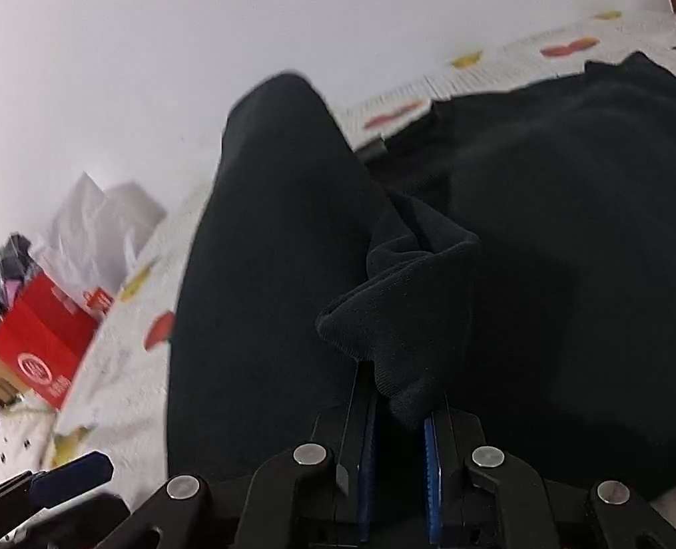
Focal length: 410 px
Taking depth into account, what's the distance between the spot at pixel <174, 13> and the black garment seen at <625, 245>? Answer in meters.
About 0.661 meters.
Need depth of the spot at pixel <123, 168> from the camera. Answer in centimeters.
About 67.9 centimeters.
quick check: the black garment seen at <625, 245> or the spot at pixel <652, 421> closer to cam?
The spot at pixel <652, 421>.
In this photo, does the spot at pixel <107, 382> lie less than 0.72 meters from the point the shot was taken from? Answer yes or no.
Yes.
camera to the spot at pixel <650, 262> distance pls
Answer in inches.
About 5.2 inches.
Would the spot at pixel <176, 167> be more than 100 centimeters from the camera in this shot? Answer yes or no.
No.
